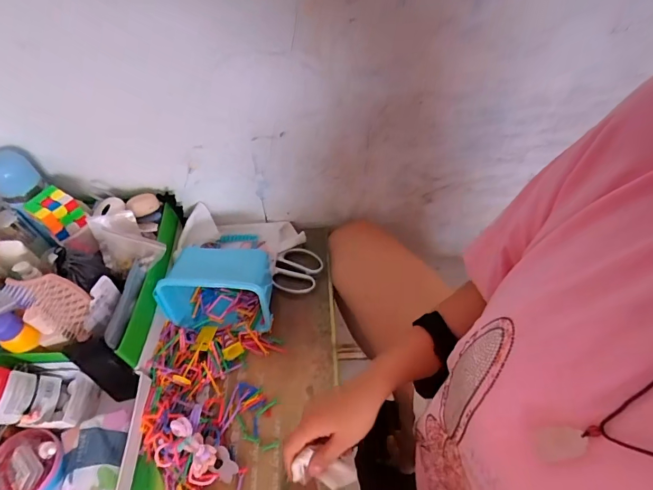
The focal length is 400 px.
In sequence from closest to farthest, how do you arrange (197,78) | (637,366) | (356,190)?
1. (637,366)
2. (197,78)
3. (356,190)

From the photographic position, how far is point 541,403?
22.3 centimetres

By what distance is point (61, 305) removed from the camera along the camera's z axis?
50.7 cm

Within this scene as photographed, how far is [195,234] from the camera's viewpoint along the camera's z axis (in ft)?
2.468

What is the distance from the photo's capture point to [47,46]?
586mm

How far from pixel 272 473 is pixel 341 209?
456 mm

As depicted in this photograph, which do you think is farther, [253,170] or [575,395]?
[253,170]

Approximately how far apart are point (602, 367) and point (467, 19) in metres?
0.461

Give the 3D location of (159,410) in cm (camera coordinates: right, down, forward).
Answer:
(-24.4, 24.1, 57.7)

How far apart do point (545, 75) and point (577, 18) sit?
7.9 centimetres

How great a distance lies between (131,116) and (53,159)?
0.180m

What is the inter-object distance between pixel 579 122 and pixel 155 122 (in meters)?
0.704

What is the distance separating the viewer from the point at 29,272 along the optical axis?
56.7 centimetres

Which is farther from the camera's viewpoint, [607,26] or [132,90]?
[132,90]

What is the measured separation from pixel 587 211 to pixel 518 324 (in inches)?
3.21

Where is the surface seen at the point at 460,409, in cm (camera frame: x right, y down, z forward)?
(9.4, 11.5, 27.8)

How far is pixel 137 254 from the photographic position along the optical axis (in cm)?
60.3

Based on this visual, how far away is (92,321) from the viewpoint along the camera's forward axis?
1.717 feet

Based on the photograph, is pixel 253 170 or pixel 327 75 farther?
pixel 253 170

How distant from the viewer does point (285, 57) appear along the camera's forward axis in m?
0.527

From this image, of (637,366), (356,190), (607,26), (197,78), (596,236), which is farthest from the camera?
(356,190)

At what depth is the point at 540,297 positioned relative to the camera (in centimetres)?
24.8

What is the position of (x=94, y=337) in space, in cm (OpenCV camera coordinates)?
(-31.5, 12.5, 53.7)
